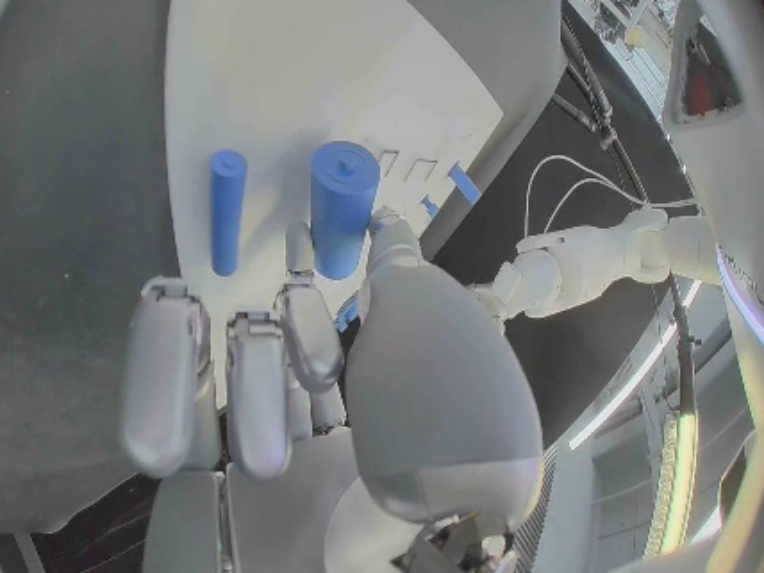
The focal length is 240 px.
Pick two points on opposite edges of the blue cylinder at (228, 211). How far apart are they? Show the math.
True size: about 4.8 cm
Opposite edges: (228, 150), (228, 275)
Size in the image = 275 - 150 = 125 px
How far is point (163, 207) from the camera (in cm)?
8.0
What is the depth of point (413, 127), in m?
0.16
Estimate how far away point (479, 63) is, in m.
0.15
